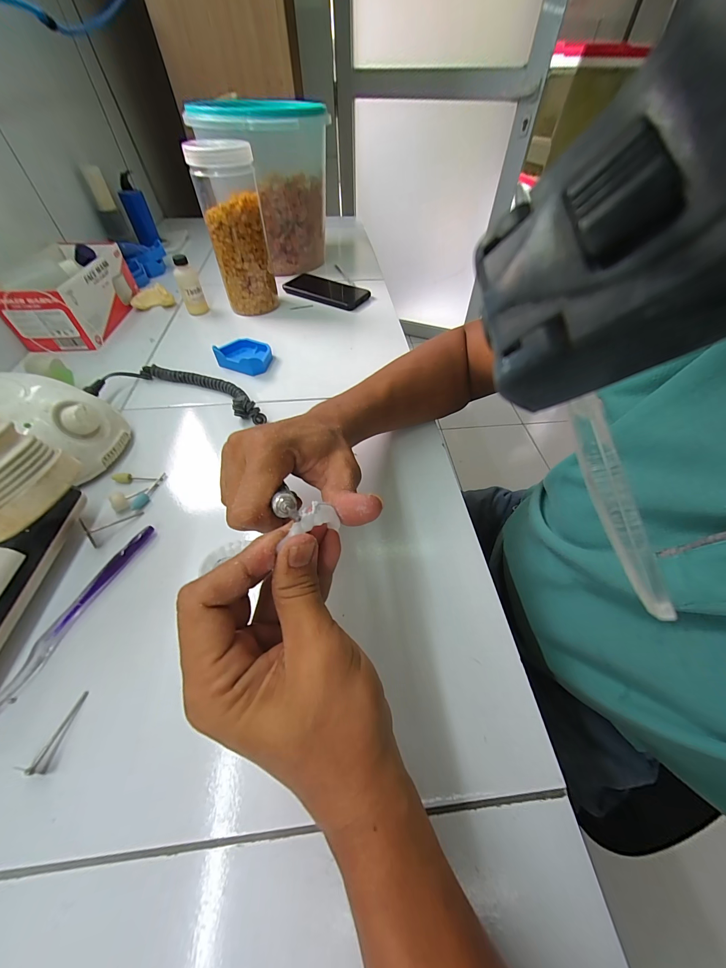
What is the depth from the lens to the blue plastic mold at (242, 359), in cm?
48.1
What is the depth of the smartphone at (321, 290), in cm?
64.1
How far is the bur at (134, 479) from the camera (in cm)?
34.4
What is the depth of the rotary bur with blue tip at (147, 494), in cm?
33.5
